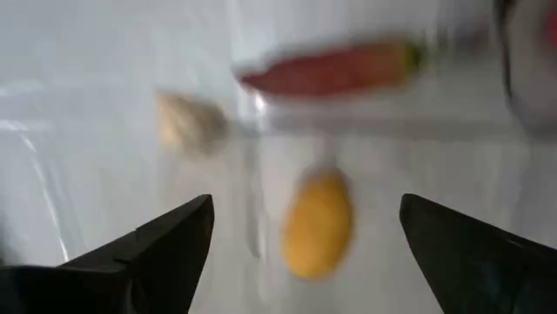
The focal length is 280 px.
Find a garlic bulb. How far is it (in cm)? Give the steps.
Pixel: (188, 122)
Endpoints: (191, 96), (191, 155)
Span in pixels = 155 - 96 = 59 px
Actual span ≈ 5.5 cm
Distance from the camera = focal length × actual span / span in pixels = 280 × 5.5 / 59 = 26.1 cm
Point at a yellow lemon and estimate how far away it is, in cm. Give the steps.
Pixel: (319, 221)
Endpoints: (309, 278), (328, 166)
Span in pixels = √((328 - 309)² + (278 - 166)²) = 114 px
Actual span ≈ 9.3 cm
Distance from the camera = focal length × actual span / span in pixels = 280 × 9.3 / 114 = 22.8 cm
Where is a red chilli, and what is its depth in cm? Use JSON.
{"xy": [335, 71], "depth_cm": 19.9}
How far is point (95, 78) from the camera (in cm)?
25.9
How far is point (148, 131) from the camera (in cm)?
26.5
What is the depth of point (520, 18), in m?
0.19
